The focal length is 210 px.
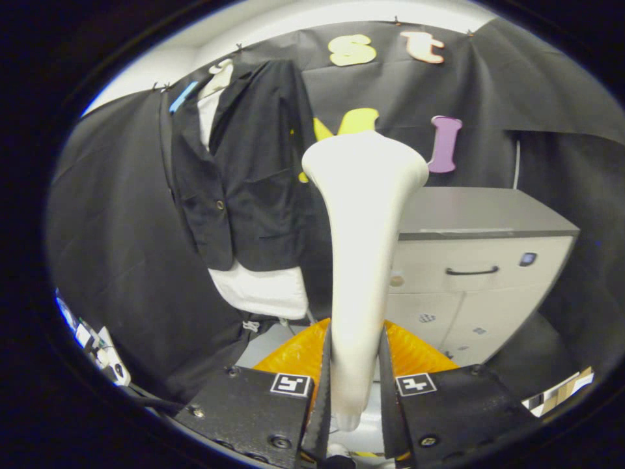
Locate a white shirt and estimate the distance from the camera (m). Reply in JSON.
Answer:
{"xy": [262, 290], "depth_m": 0.509}

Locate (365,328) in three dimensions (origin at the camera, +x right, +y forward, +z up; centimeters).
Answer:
(2.8, 10.7, -6.3)

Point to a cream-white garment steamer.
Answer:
(359, 221)

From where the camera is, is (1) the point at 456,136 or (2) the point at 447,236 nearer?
(2) the point at 447,236

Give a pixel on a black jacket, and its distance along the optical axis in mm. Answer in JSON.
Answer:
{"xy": [242, 169], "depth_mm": 414}

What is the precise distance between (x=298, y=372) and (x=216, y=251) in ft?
1.63

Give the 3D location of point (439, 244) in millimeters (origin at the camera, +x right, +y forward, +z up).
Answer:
(197, 287, -18)

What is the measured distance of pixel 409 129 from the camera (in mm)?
629

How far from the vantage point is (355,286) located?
11.5cm

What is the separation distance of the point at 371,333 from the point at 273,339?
1.62 meters

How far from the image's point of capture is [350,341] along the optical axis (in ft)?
0.34

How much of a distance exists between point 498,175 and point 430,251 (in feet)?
2.20

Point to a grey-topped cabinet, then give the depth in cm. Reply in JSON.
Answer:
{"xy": [483, 254], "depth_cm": 26.6}

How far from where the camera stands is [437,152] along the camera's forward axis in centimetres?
64.3

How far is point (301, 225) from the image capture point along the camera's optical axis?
0.45 metres

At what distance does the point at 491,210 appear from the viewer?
0.929ft

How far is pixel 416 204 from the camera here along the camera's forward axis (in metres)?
0.38

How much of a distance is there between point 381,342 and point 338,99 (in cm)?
87.5

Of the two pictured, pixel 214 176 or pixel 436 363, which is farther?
pixel 214 176

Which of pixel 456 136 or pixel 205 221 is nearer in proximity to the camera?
pixel 205 221

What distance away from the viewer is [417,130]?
62.0cm
